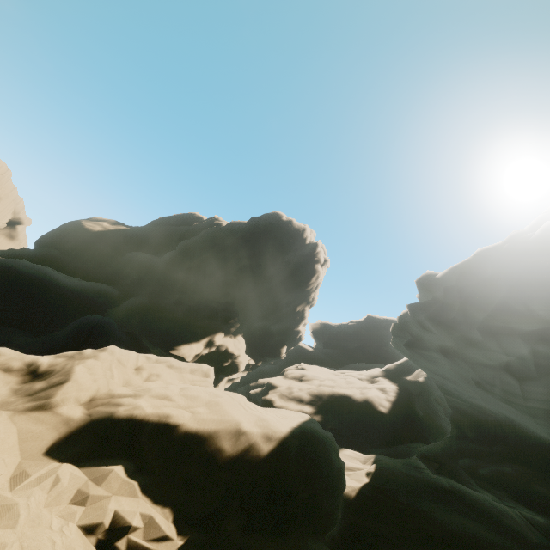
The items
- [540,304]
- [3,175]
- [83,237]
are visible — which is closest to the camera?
[540,304]

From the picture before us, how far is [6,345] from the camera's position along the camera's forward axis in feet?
61.7

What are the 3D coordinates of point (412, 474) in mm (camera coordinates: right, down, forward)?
(9099, 13180, 18141)

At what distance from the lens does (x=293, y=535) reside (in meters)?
5.58

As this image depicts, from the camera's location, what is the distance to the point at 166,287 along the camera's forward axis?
32.2 metres

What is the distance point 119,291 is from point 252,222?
18.7m

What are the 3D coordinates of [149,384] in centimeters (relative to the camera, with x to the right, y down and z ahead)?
(-352, 307, 770)

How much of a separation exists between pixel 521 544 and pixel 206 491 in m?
17.6

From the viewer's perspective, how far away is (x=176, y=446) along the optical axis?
5.82 meters

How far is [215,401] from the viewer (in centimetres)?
720

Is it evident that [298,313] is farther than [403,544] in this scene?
Yes

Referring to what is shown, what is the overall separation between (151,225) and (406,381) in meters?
50.2

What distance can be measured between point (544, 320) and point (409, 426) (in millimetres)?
23321

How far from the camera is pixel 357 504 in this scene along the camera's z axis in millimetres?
16156

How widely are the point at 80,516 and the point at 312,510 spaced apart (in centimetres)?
446

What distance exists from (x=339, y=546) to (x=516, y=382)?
1373 centimetres

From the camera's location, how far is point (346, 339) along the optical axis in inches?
2440

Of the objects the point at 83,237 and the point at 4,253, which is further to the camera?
the point at 83,237

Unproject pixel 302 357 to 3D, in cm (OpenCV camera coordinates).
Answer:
(547, 1607, 5384)

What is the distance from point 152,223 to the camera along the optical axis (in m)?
54.5

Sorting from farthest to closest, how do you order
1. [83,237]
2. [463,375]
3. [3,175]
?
[3,175] → [83,237] → [463,375]

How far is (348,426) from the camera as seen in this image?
25.8 meters

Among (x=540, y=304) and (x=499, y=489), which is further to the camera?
(x=499, y=489)
